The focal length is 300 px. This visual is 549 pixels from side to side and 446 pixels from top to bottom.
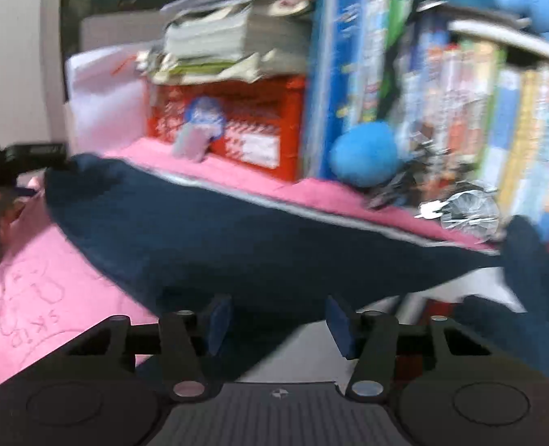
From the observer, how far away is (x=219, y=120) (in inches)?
17.06

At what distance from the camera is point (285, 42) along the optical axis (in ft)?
1.04

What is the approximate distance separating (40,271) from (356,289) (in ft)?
0.91

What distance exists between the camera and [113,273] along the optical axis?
213 millimetres

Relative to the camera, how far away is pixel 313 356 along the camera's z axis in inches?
6.22

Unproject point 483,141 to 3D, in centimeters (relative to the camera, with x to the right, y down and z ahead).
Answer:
(23.2, -9.3, 27.4)

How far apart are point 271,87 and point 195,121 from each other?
0.17 m

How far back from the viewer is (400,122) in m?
0.31

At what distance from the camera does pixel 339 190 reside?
0.36m

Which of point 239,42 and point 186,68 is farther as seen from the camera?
point 186,68

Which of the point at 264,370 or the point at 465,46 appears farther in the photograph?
the point at 465,46

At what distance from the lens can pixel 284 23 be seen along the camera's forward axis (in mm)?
310

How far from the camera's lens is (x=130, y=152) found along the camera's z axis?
490 mm

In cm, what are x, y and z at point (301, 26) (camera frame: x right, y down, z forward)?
(3.3, -24.5, 32.3)

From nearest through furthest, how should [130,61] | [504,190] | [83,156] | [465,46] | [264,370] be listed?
[264,370] → [465,46] → [504,190] → [83,156] → [130,61]

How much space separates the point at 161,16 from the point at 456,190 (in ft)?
2.02

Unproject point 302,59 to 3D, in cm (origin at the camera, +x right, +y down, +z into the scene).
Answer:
(3.3, -19.6, 32.9)

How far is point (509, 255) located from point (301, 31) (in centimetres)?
33.6

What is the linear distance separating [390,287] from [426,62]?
24.5cm

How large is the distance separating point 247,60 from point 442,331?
294mm

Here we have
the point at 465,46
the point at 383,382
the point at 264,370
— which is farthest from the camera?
the point at 465,46

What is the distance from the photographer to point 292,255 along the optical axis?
0.24m
